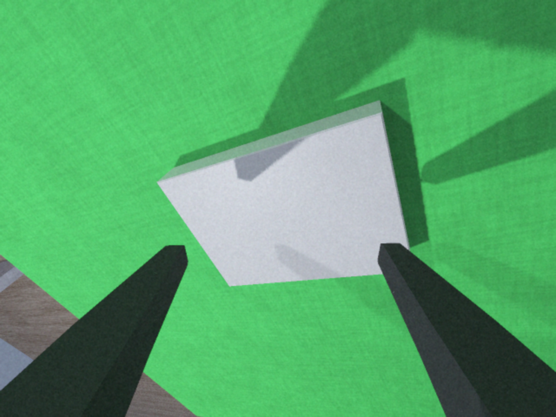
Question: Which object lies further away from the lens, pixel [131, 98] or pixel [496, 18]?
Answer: Pixel [131, 98].

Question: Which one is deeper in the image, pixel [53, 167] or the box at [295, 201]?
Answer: Pixel [53, 167].

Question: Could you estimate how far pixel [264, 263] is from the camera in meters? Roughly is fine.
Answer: Approx. 0.20 meters.

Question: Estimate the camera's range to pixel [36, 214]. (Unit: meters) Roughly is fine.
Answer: Approx. 0.27 meters.

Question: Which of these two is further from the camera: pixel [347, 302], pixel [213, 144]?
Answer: Pixel [347, 302].

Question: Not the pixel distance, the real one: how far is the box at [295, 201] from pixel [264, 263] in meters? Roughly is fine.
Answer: Approx. 0.06 meters.

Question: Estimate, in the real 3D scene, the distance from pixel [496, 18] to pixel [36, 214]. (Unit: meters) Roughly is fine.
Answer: Approx. 0.37 meters.

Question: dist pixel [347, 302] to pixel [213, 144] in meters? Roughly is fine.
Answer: Approx. 0.17 meters.

